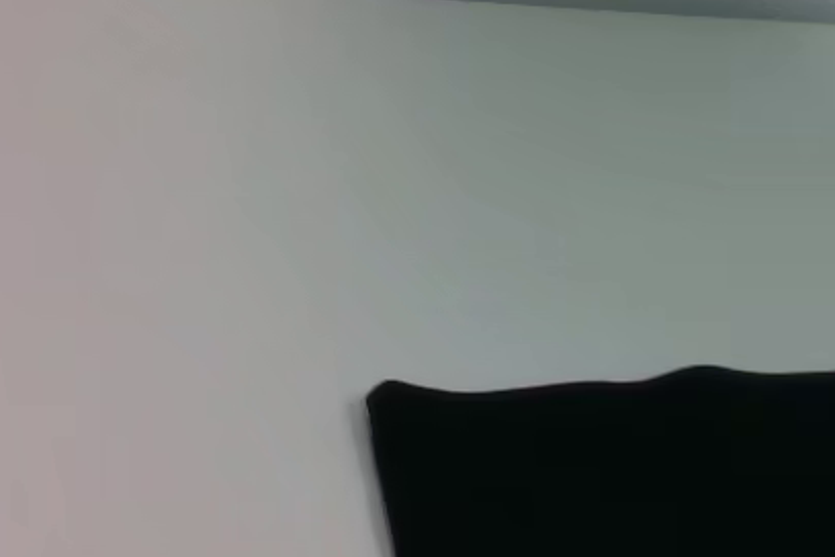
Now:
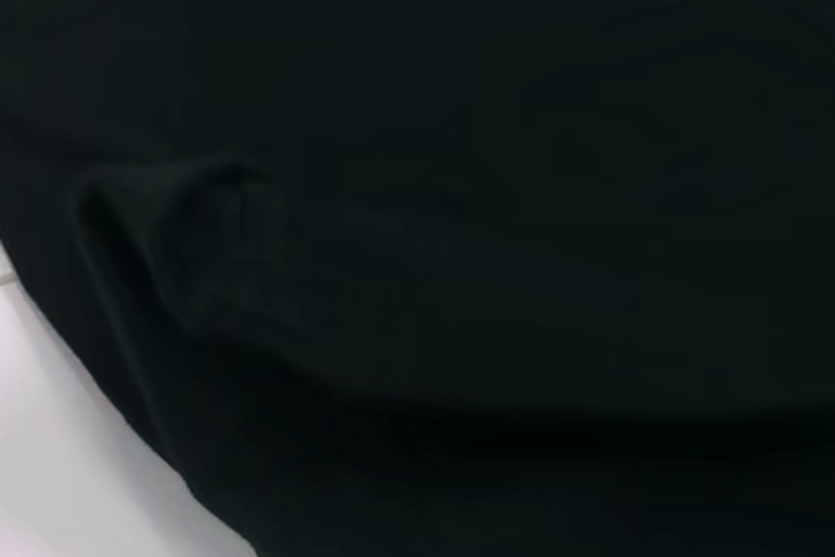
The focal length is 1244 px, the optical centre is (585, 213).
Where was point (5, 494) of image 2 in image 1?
out of view
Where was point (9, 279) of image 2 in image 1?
out of view
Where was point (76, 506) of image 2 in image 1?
out of view
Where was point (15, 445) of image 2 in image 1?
out of view
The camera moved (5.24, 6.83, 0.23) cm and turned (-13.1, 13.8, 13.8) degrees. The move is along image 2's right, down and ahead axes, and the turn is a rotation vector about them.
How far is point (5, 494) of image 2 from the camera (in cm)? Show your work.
Same point in image 1: out of view, so can't triangulate
Estimated depth ≈ 24.2 cm
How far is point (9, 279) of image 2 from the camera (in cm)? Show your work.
Same point in image 1: out of view, so can't triangulate
Estimated depth ≈ 28.9 cm
